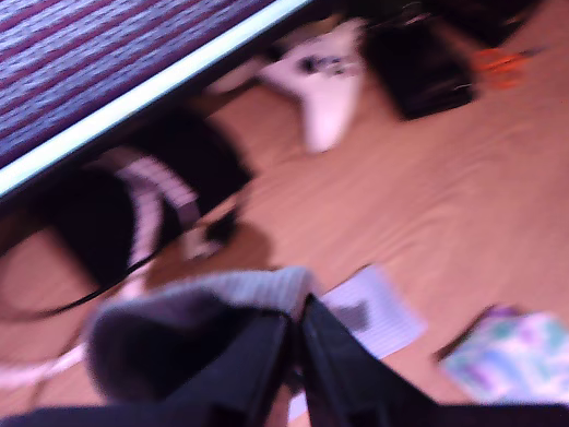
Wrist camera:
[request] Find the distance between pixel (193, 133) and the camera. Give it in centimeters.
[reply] 48.7 cm from the camera.
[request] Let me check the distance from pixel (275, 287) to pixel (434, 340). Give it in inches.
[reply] I'd say 12.5 in.
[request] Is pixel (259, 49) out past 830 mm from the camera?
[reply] no
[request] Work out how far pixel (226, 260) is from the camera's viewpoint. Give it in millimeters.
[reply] Around 437 mm.
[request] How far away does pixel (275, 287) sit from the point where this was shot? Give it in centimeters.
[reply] Somewhere near 12.8 cm.
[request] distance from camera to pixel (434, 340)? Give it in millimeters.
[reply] It's about 407 mm away.
